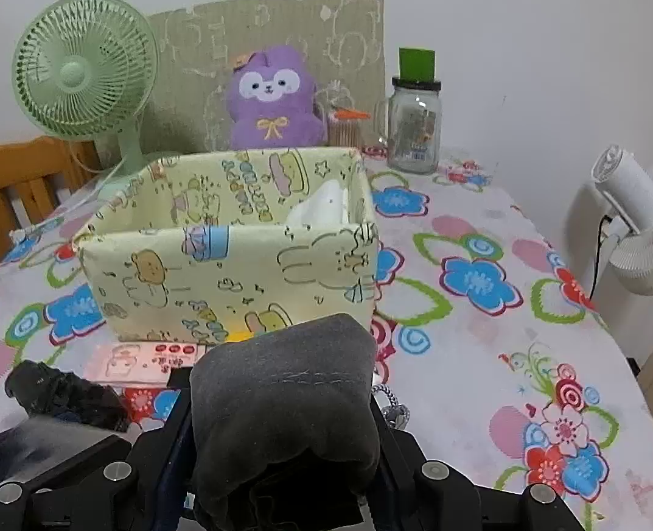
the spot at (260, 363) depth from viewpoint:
95 millimeters
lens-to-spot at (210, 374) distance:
98 millimeters
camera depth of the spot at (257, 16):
519 millimeters
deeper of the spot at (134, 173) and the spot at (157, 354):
the spot at (134, 173)
